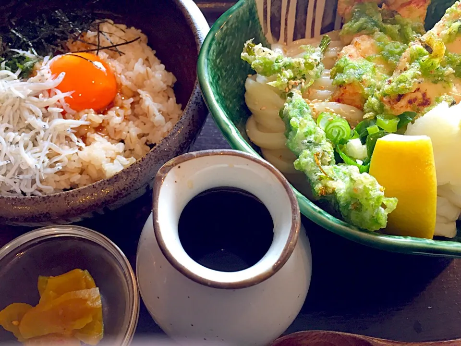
Question: Checking: how far is the dark dipping sauce at pixel (226, 229) from my camera right now? Round it.
Answer: 10 in

Question: What distance is the raw egg yolk at pixel (85, 80) from the camera at? Round it.
Answer: 13 in

Question: How much is the distance from pixel (7, 85) to the dark dipping sauce at pixel (226, 229)? Round it.
Answer: 6 in

Question: Verify: pixel (265, 178) has smaller depth from the camera than pixel (425, 281). (yes/no)
Answer: yes

Question: What distance is pixel (104, 8) from the camera at? Round it.
Answer: 14 in

